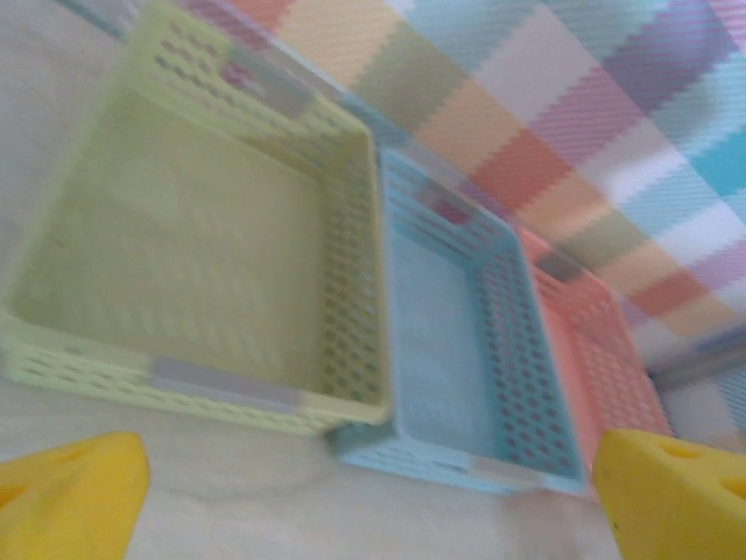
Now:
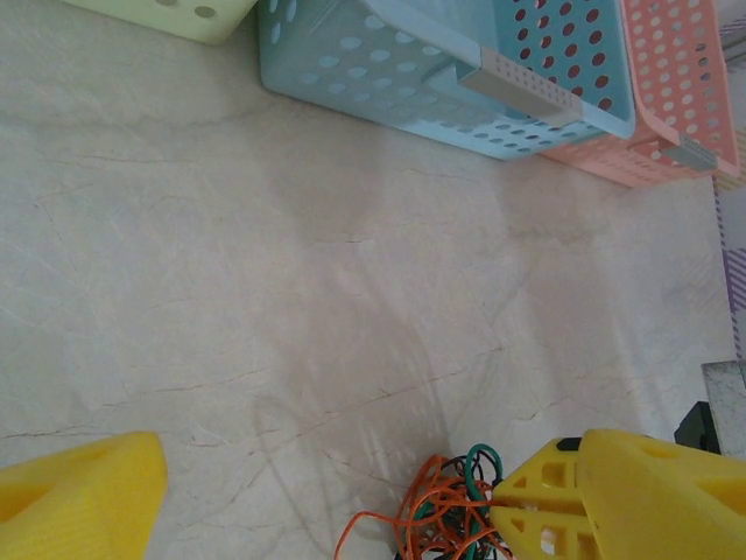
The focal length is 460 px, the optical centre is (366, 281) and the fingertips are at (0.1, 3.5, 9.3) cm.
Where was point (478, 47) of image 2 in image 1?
[469, 456]
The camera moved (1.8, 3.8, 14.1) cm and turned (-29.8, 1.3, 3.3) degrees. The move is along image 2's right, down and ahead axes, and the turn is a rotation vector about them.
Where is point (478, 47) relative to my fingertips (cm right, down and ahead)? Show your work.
Same point in image 1: (469, 456)
Lens distortion: small
Without the rotation = (469, 456) rotated by (29.8, -1.3, -3.3) degrees = (456, 203)
Shift in y = 203 - 47 = 156 px
Pixels from centre = 203 - 281 = -78 px
Depth = (focal length * move down - pixels from centre * move ahead) / shift = (460 * 3.8 - (-78) * 14.1) / 156 = (1748 - (-1099.8)) / 156 = 2847.8 / 156 = 18.3 cm
Right of the camera = (x - centre x) * depth / focal length = (478 - 366) * 18.3 / 460 = 4.5 cm
Down from the camera = (y - centre y) * depth / focal length = (47 - 281) * 18.3 / 460 = -9.3 cm
From the fingertips = (right, down, depth) - fingertips = (4.5, -9.3, 18.3) - (0.1, 3.5, 9.3) = (4.4, -12.8, 9.0) cm
Between the fingers? no
